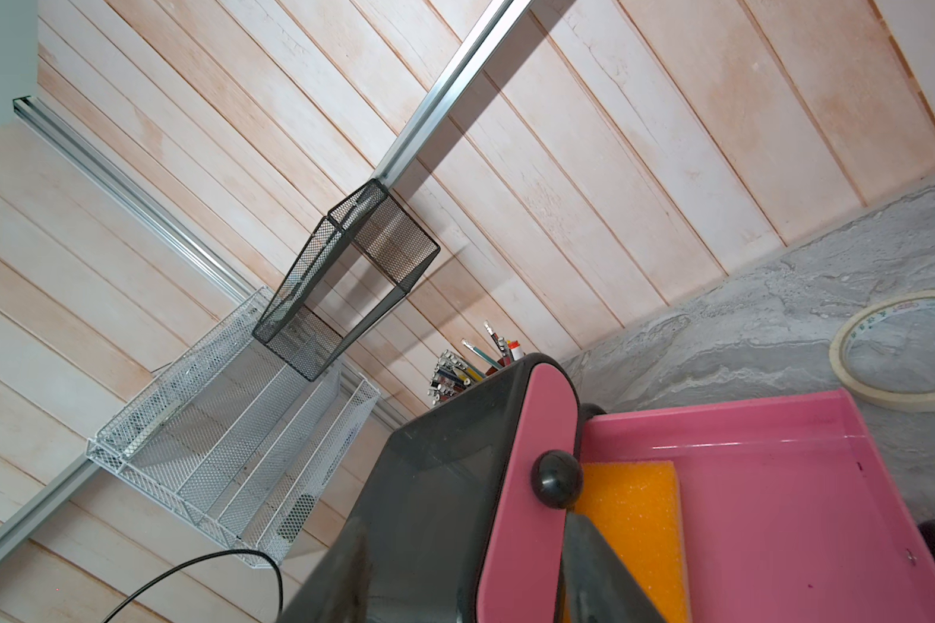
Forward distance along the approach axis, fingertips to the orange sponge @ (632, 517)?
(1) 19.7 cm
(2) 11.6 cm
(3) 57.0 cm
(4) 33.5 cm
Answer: (2) 11.6 cm
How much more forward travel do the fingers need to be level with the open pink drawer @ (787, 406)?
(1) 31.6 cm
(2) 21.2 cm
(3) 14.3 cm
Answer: (3) 14.3 cm
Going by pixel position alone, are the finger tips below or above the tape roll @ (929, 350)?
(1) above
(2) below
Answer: (2) below
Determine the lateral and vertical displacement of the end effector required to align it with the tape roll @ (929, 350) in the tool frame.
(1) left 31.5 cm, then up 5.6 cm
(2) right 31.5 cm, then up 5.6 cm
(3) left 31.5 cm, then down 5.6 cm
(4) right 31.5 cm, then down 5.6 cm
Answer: (4) right 31.5 cm, then down 5.6 cm
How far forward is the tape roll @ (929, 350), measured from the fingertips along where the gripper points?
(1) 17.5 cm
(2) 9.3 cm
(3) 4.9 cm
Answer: (1) 17.5 cm
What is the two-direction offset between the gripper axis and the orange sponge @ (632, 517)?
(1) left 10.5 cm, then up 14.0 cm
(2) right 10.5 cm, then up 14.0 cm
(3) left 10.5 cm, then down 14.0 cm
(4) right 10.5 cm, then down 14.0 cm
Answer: (4) right 10.5 cm, then down 14.0 cm
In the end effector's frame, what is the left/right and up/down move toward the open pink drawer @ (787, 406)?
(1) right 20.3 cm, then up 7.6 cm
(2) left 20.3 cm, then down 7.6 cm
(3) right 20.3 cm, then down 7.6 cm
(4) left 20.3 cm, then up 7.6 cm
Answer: (3) right 20.3 cm, then down 7.6 cm
